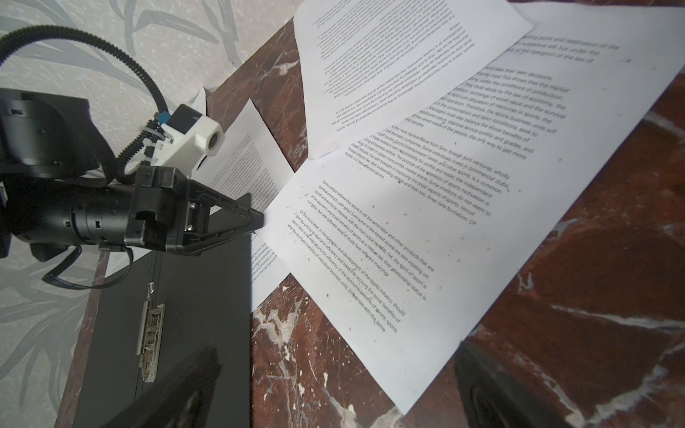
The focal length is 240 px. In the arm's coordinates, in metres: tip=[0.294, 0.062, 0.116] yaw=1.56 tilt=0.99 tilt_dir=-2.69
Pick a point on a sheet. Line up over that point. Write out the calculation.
Sheet: at (386, 54)
Spot straight below the gripper: (412, 336)
Gap right in the image: about 0.007 m, after correcting for the viewing angle (in raw pixels, the point is left of the landing spot)
Gap up in the image: about 0.264 m
Image right, in the arm's axes = (cos(yaw), sin(yaw)) = (cos(1.56), sin(1.56)) = (0.011, 1.000)
Image up, in the arm's axes = (-sin(yaw), cos(yaw)) = (-1.000, 0.011)
Move = gap right * image right + gap up * image up = 0.007 * (0.011, 1.000) + 0.264 * (-1.000, 0.011) = (-0.264, 0.010) m
Target = tip + move = (0.294, 0.062) + (-0.264, 0.010) = (0.030, 0.072) m
Distance to move = sqrt((-0.264)^2 + 0.010^2) = 0.264 m
Lined up to begin with (within 0.02 m)? 0.264 >= 0.02, so no
